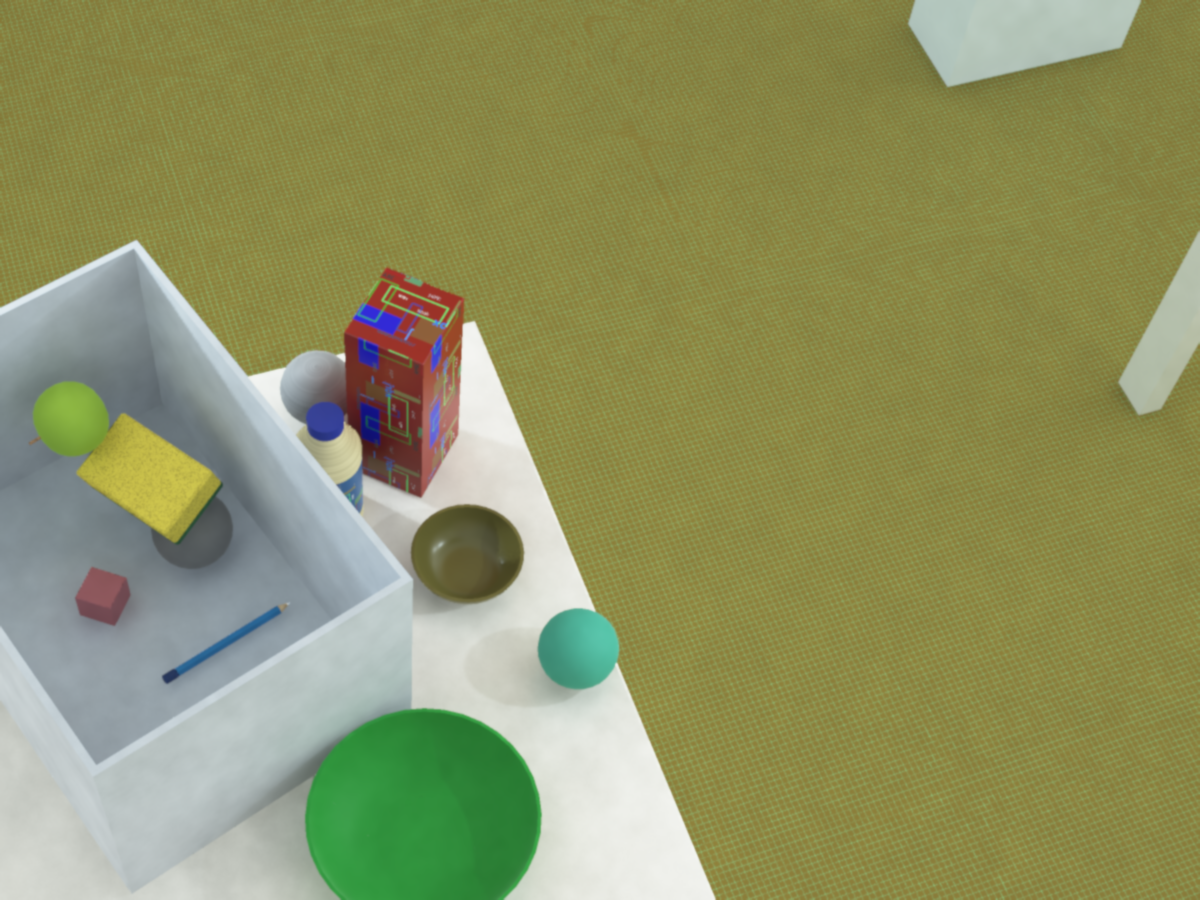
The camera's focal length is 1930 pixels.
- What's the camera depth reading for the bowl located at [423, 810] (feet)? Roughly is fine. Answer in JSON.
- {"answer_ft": 5}
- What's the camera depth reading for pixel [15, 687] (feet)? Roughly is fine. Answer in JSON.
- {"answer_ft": 5}
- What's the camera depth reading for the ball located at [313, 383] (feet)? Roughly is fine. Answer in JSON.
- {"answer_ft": 5}
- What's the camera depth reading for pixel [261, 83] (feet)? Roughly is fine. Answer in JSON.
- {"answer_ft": 10}
